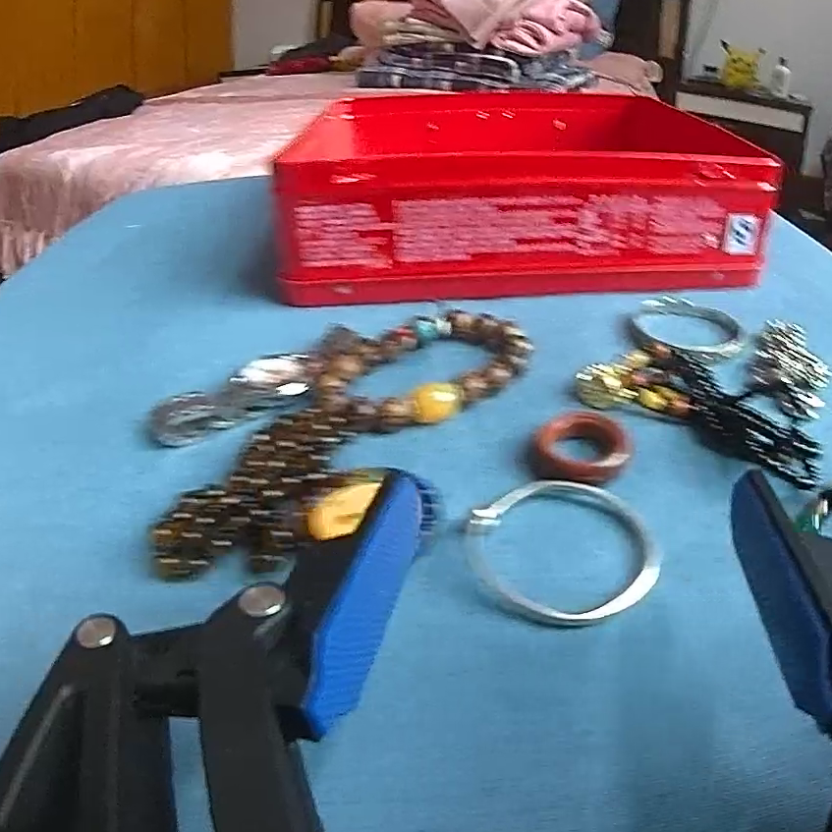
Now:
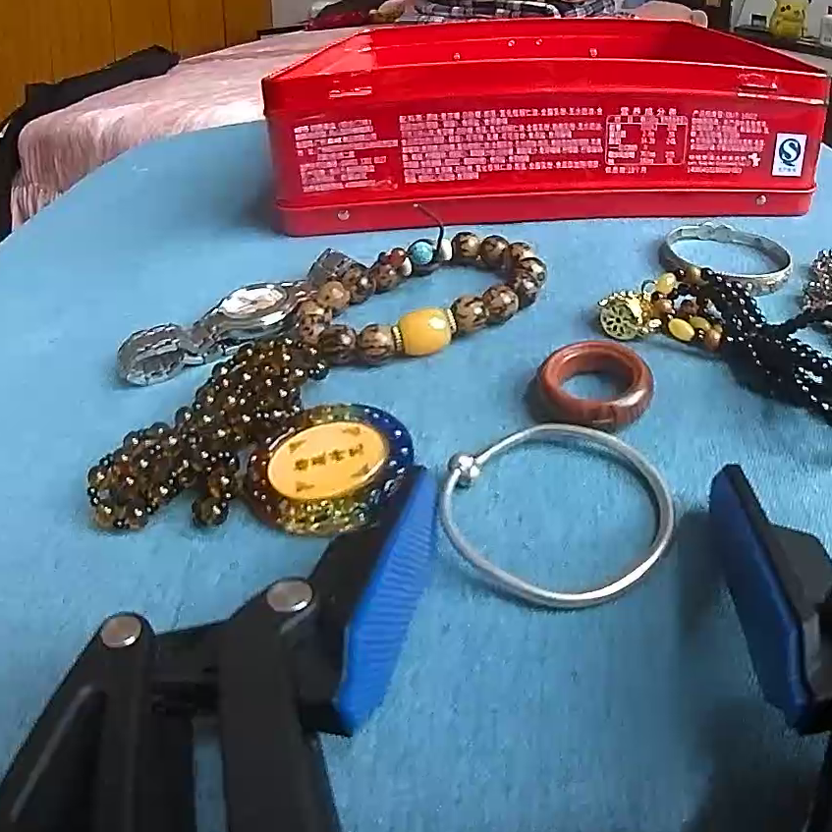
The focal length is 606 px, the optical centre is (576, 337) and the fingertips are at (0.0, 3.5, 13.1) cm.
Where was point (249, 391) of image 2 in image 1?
[286, 455]
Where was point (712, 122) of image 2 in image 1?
[674, 208]
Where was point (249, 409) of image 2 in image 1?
[288, 471]
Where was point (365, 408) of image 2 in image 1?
[392, 470]
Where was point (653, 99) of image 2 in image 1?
[622, 189]
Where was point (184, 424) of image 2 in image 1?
[232, 486]
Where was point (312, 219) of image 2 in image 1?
[314, 292]
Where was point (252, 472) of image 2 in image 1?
[297, 526]
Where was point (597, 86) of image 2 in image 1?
[572, 178]
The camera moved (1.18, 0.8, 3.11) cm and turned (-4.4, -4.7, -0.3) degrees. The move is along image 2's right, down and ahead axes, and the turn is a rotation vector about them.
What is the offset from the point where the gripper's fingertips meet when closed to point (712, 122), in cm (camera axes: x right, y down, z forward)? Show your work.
Match in image 1: (674, 208)
Lens distortion: too large to triangulate
Depth ≈ 23.5 cm
Right of the camera ≈ 5.6 cm
Down from the camera ≈ -8.9 cm
From the fingertips = (right, down, depth) − fingertips = (5.6, -8.9, 23.5) − (0.0, 3.5, 13.1) = (5.6, -12.4, 10.4) cm
Would the fingertips close on that exact spot? no
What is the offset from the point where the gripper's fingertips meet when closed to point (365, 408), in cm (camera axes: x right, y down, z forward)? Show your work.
Match in image 1: (392, 470)
Lens distortion: small
Without the rotation = (392, 470) rotated by (4.4, 4.7, 0.3) degrees = (447, 419)
Disparity in x = 447 − 365 = 82 px
Pixels from centre = 447 − 576 = -129 px
Depth = (focal length × move right − pixels from centre × move ahead) / disparity = (606 × 1.18 − (-129) × 3.11) / 82 = (715.08 − (-401.19)) / 82 = 1116.27 / 82 = 13.6 cm
Right of the camera ≈ -5.0 cm
Down from the camera ≈ 1.7 cm
From the fingertips = (right, down, depth) − fingertips = (-5.0, 1.7, 13.6) − (0.0, 3.5, 13.1) = (-5.0, -1.8, 0.5) cm
Would the fingertips close on that exact spot? maybe
